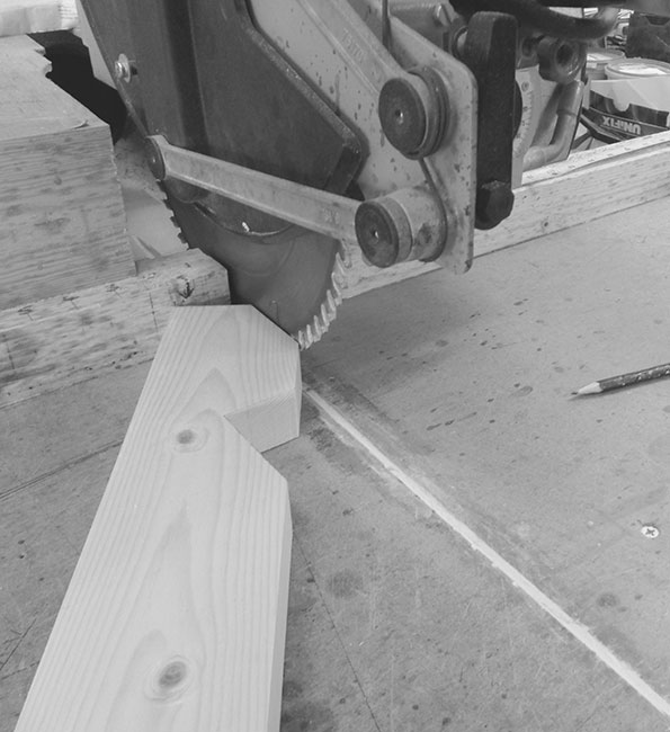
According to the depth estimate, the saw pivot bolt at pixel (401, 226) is 61 centimetres from the camera.
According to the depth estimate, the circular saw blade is 79 centimetres from the camera.
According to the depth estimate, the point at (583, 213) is 104 centimetres from the camera.
